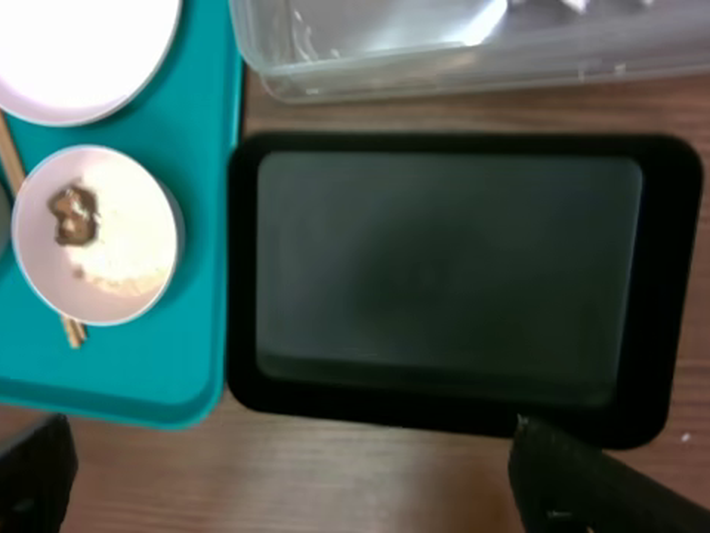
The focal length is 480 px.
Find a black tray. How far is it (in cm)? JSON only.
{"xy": [605, 190], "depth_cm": 30.1}
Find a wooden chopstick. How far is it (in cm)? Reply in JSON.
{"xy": [0, 139], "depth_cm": 36.7}
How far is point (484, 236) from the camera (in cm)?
31.8
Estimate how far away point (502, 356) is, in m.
0.33
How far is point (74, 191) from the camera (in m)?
0.34
